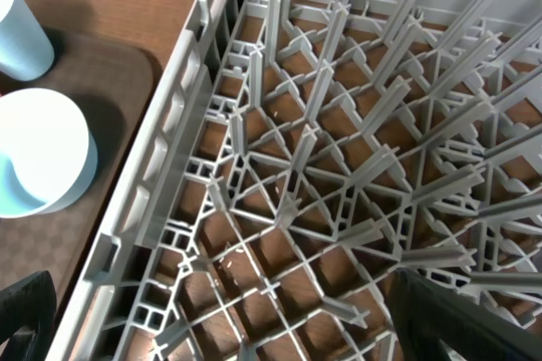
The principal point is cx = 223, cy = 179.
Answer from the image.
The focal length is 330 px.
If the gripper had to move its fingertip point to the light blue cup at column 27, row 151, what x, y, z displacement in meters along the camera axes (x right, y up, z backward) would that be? (-0.198, 0.062, -0.233)
